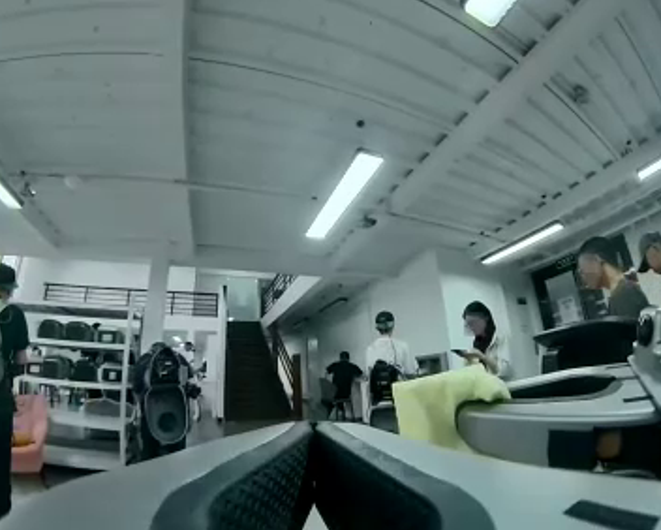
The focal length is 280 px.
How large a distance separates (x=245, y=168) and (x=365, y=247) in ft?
7.497

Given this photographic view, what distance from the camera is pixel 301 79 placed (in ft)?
5.874

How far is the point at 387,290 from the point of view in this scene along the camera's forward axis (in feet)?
16.712

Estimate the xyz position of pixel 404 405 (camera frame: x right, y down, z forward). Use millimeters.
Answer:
(46, 85, 160)

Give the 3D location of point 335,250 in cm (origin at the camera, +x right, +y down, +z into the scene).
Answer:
(7.4, -22.1, 441.2)

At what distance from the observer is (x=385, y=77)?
182.0cm

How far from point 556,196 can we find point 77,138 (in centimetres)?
526.2

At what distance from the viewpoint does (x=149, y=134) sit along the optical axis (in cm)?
196.2

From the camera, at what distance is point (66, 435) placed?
94.78 inches

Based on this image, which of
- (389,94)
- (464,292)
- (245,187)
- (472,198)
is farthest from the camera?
(464,292)

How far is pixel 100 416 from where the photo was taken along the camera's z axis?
97.27 inches

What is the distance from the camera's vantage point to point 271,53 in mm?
1583

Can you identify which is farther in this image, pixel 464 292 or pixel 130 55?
pixel 464 292

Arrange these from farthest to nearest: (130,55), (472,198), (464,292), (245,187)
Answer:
(464,292) > (472,198) > (245,187) > (130,55)

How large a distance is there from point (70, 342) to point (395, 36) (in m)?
4.025

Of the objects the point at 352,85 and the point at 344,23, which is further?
the point at 352,85

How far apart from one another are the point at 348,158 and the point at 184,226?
1970 millimetres

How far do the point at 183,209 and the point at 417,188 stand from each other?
7.934 feet

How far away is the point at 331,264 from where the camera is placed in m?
4.578

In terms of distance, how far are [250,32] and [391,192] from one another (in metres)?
2.116

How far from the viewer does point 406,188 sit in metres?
2.896

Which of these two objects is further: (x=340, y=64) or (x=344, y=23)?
(x=340, y=64)

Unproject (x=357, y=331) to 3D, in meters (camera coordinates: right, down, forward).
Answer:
(0.537, 1.290, 5.418)
